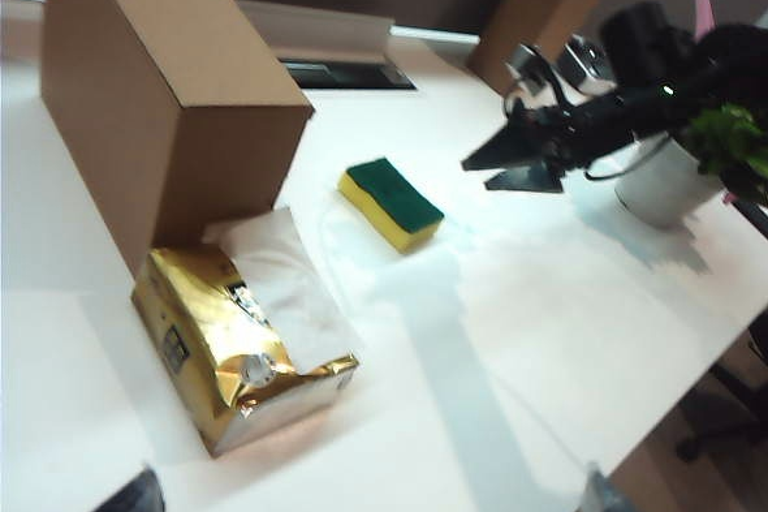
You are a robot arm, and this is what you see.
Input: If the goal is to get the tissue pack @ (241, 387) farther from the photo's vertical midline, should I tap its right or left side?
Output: right
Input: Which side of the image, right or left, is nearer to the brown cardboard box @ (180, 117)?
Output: left
